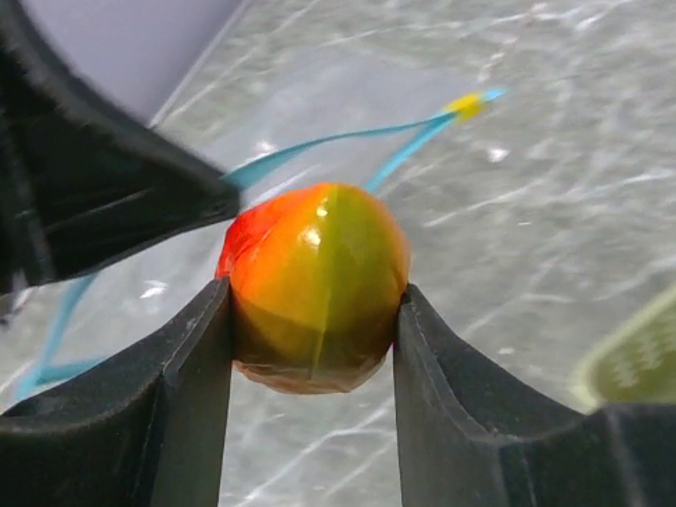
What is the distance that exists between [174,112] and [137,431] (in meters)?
0.563

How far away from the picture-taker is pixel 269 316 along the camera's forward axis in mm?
125

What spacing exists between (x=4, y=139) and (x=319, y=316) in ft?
0.397

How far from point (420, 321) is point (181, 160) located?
0.145 meters

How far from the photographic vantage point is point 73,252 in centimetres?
22.3

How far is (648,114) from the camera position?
37.4cm

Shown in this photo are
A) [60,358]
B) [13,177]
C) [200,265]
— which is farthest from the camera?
[60,358]

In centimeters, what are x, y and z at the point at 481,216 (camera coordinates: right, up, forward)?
(9.5, 2.5, 40.1)

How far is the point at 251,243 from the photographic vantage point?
129 mm

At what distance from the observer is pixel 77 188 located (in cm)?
21.3

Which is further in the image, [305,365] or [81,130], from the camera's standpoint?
[81,130]

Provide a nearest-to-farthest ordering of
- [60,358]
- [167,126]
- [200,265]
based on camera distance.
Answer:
[200,265]
[60,358]
[167,126]

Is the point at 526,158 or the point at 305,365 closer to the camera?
the point at 305,365

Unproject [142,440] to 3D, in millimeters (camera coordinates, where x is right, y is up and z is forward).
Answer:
(-22, -21, 70)

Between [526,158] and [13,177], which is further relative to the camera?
[526,158]

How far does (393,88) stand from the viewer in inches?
18.73

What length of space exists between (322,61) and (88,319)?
0.307m

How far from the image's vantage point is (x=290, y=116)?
516mm

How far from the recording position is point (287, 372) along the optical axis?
132mm

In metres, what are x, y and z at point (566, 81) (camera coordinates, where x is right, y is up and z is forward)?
(0.157, 0.119, 0.409)

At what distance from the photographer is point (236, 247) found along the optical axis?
135 millimetres

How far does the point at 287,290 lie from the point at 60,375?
0.477m

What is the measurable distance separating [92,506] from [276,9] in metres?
0.587
